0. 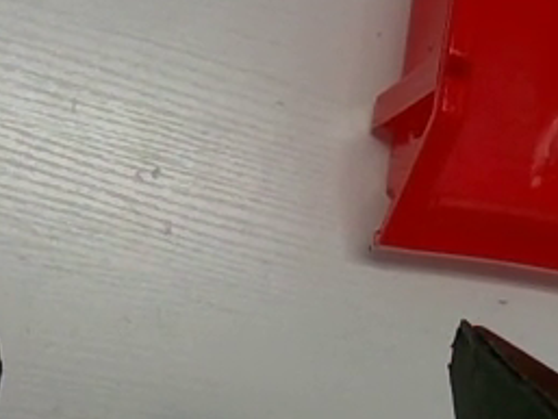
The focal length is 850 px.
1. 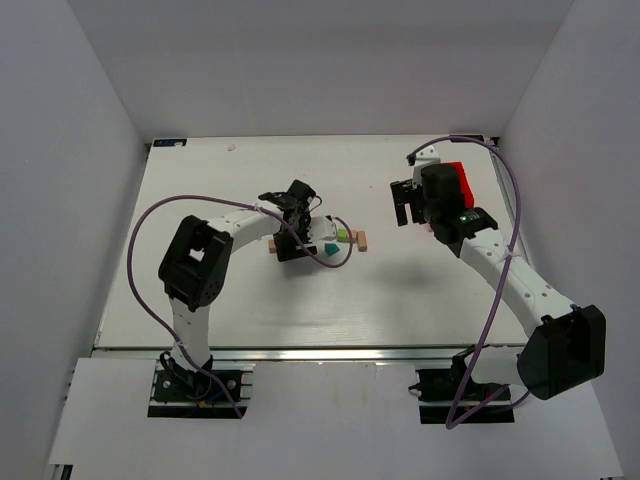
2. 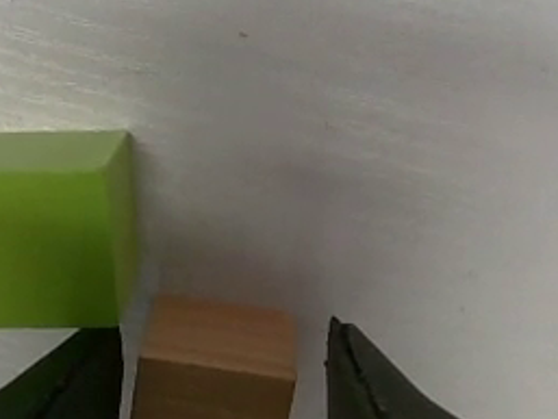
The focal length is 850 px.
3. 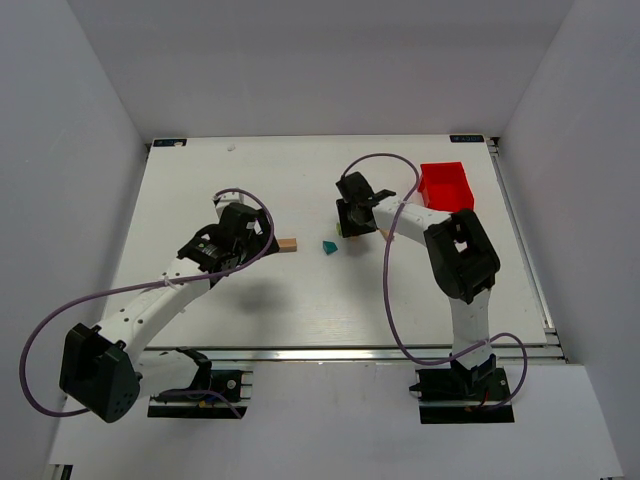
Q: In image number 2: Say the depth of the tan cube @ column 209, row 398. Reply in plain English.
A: Approximately 134 mm.
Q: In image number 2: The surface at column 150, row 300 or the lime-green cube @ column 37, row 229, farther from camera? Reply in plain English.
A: Farther: the surface at column 150, row 300
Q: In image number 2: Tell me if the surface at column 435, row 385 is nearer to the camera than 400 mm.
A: yes
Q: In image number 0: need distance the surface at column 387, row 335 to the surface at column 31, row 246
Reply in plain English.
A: Roughly 145 mm in a straight line.
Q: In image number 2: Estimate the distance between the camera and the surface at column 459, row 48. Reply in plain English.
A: About 141 mm.
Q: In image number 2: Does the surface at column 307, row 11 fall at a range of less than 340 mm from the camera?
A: yes
